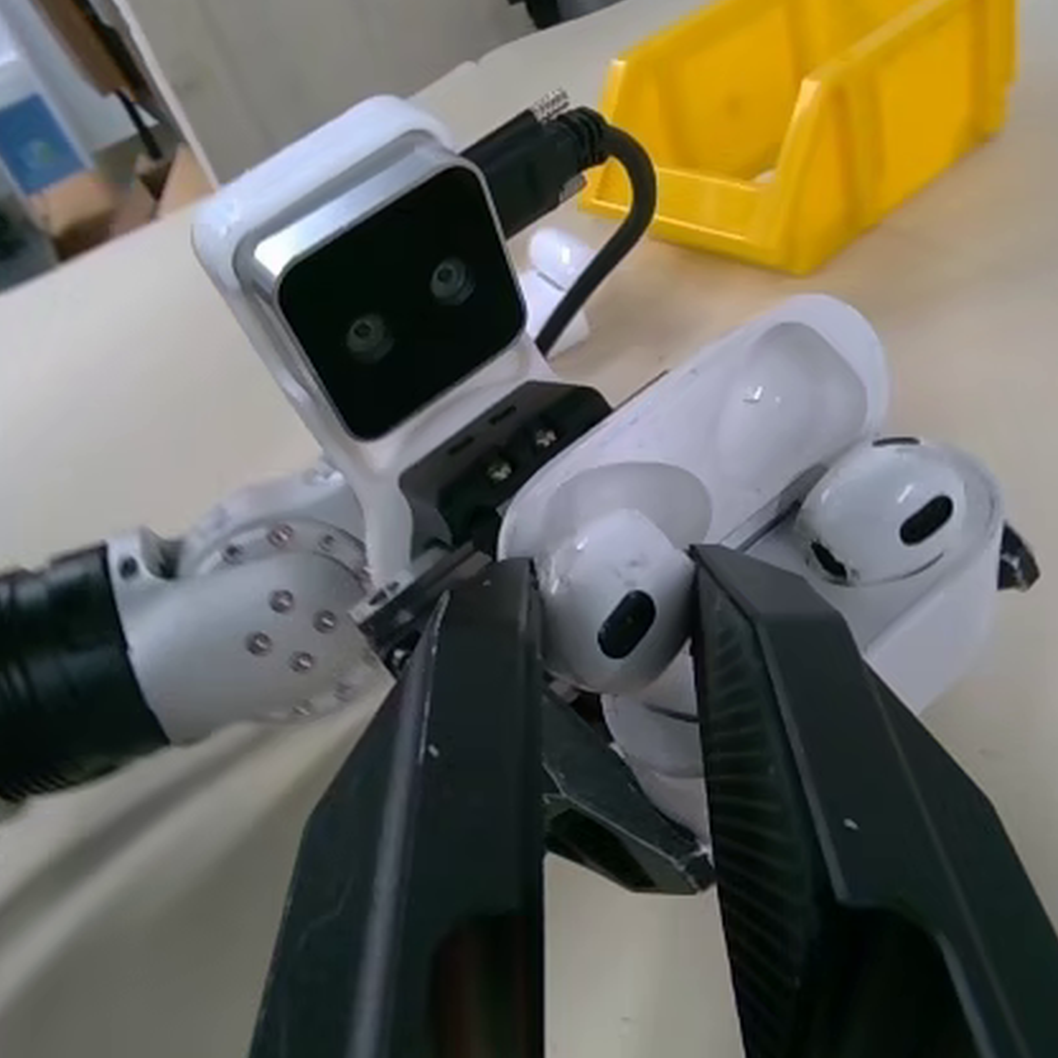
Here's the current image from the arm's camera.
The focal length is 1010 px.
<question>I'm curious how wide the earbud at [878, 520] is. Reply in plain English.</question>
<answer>Width-wise, the earbud at [878, 520] comes in at 1.9 cm.</answer>
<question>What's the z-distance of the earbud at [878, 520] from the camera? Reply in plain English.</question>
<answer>The earbud at [878, 520] lies at roughly 11.6 cm from the camera.</answer>
